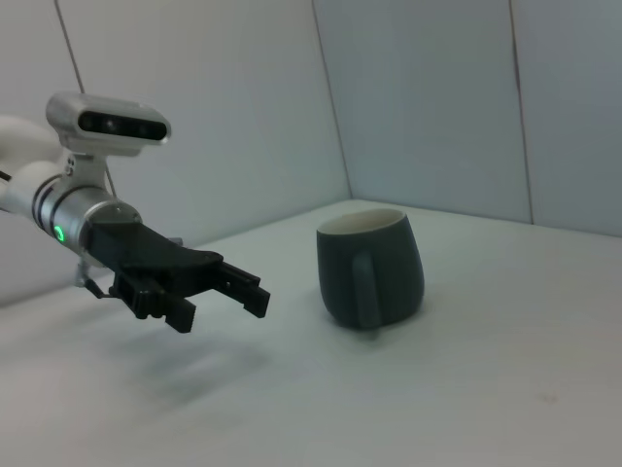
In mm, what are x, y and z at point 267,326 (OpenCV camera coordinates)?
(-46, 85, 547)

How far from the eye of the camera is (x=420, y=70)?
30.50 inches

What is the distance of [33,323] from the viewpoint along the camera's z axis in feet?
2.242

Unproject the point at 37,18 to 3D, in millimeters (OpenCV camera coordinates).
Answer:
(-364, -280, 771)

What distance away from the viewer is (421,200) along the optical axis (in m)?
0.860

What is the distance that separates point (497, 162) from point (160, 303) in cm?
46.5

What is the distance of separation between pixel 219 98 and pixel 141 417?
0.586m

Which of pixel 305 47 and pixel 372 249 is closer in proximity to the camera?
pixel 372 249

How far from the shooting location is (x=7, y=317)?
725 millimetres

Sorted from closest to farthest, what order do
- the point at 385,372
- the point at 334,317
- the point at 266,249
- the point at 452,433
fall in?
the point at 452,433 → the point at 385,372 → the point at 334,317 → the point at 266,249

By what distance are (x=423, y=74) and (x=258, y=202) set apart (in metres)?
0.340

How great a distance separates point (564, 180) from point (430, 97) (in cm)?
22.2

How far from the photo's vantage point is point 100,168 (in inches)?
20.01

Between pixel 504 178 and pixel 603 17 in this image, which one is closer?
pixel 603 17

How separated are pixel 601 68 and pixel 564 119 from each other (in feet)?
0.215

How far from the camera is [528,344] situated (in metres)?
0.427

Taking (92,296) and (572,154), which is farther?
(92,296)

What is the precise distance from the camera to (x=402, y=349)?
453 mm

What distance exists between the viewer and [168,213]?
89.5cm

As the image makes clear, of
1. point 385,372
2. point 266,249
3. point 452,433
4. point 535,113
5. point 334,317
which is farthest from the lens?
point 266,249

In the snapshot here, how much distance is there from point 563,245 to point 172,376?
1.327 ft

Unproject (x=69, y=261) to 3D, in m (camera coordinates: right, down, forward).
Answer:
(-0.347, 0.037, 0.830)

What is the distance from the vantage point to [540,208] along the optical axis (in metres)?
0.671
